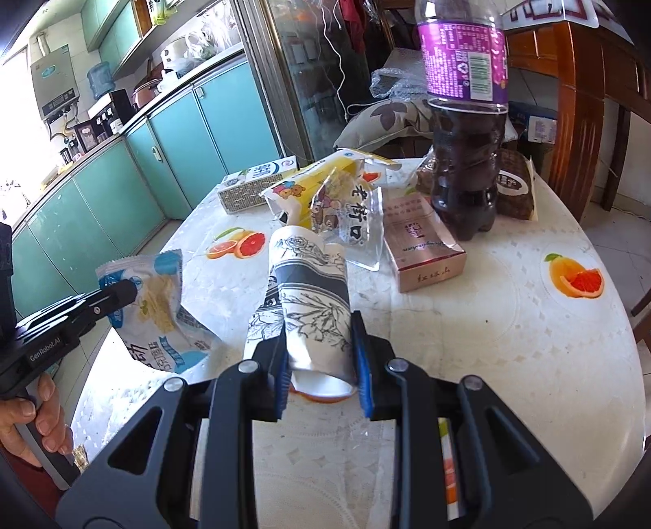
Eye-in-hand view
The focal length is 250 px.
the spot at pixel 221,344 or the spot at pixel 380,427 in front: spot at pixel 380,427
the spot at pixel 140,248 distance from lens (inches): 53.0
d(the spot at pixel 380,427, the spot at pixel 214,160) (inches): 43.2
which farther the spot at pixel 214,160 vs the spot at pixel 443,234: spot at pixel 214,160
